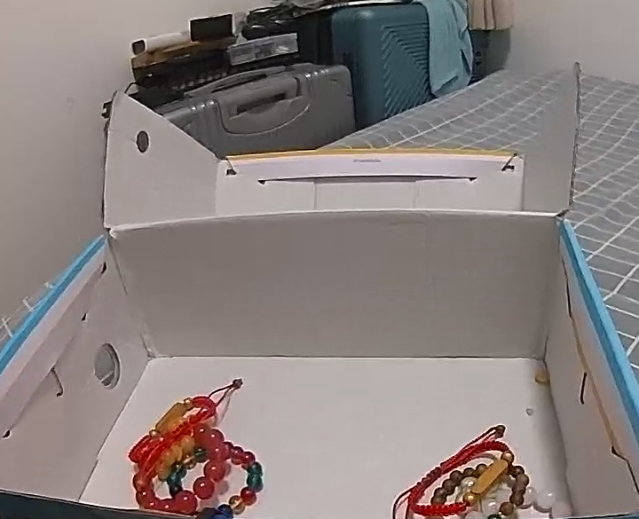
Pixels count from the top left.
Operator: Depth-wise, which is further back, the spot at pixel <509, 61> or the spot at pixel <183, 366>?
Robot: The spot at pixel <509, 61>.
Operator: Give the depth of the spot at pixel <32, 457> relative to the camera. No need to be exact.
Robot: Around 0.29 meters.
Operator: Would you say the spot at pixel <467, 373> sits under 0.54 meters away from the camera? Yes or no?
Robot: yes
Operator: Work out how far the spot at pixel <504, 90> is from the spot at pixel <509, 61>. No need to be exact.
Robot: The distance is about 0.27 meters.
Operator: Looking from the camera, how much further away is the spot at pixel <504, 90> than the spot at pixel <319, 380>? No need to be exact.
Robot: I'd say 0.73 meters.
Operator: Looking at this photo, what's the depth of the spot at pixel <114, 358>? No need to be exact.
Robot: I'd estimate 0.40 meters.
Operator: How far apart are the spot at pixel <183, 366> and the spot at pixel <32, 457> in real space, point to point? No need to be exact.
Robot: Close to 0.16 meters.
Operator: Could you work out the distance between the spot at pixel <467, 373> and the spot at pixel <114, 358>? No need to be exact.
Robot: Around 0.27 meters, point to point.
